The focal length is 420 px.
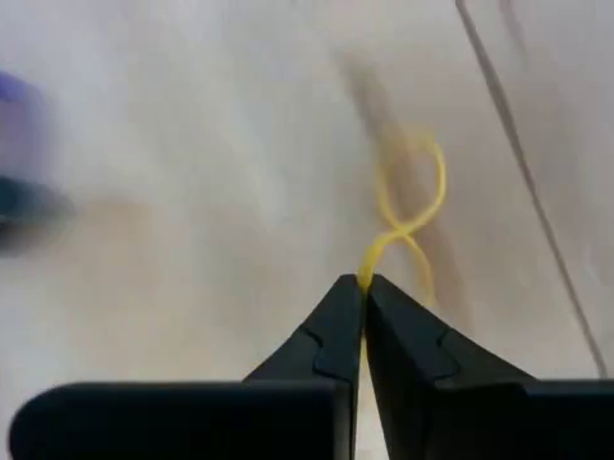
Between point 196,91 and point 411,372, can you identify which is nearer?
point 411,372

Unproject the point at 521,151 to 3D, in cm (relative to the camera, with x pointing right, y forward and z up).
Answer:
(7.2, 13.6, 2.6)

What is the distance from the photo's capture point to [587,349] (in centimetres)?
13.7

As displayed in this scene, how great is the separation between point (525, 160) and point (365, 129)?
5.5cm

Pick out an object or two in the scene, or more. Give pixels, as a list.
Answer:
- thin yellow rubber band (416, 192)

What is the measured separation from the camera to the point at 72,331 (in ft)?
0.55

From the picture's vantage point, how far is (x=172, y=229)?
158 millimetres

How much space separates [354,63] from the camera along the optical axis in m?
0.14

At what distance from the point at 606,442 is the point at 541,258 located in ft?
0.38

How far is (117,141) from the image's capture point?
0.16 m

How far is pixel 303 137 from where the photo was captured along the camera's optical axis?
0.15 metres

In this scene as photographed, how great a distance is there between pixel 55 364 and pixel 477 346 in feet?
0.55

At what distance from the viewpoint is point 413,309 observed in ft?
0.27

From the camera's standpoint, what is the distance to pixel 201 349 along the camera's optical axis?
160 millimetres

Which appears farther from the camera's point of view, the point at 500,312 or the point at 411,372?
the point at 500,312

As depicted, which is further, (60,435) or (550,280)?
(550,280)

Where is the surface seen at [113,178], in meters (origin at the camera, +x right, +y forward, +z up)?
(-0.072, 0.160, 0.019)

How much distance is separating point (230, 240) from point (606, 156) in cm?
13.2
